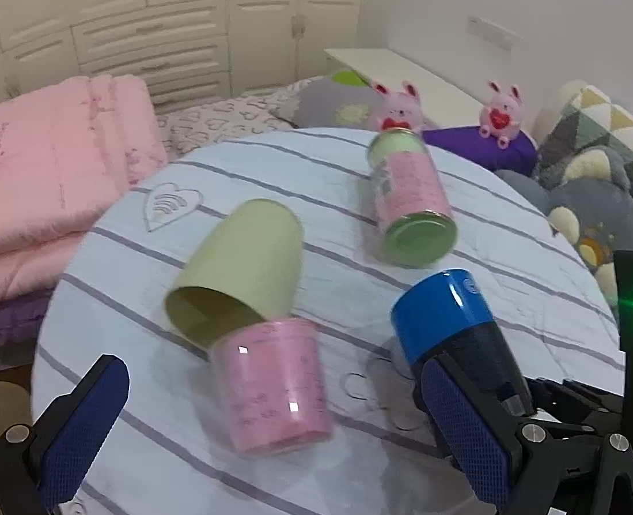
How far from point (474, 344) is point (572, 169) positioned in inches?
31.70

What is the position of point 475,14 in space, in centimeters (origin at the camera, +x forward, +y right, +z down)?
(108.2, 67.7, -96.1)

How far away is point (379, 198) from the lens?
1.014ft

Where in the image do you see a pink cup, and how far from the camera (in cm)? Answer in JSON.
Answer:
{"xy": [275, 390], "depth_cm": 17.1}

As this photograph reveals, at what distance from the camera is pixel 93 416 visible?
0.08 meters

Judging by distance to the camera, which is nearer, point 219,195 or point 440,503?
point 440,503

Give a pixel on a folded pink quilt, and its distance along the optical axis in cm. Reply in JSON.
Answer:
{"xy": [10, 199], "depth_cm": 54.3}

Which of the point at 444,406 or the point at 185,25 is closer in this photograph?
the point at 444,406

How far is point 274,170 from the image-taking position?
1.260 feet

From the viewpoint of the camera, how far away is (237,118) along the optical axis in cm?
132.4

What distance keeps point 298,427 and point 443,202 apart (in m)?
0.21

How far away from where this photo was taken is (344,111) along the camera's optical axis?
113.8 cm

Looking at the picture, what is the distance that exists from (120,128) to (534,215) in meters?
1.02

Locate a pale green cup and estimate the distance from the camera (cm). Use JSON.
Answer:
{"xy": [241, 274], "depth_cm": 20.2}

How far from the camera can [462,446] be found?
0.08 meters

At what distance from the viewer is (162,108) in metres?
1.68

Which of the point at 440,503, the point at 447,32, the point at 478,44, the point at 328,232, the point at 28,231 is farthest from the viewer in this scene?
the point at 447,32

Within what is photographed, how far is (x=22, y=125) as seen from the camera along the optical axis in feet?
2.49

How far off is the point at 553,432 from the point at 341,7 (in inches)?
85.29

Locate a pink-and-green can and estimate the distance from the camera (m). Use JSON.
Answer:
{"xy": [408, 205], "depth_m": 0.276}

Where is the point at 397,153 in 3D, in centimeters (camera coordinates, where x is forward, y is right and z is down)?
(32.1, 7.8, -9.8)
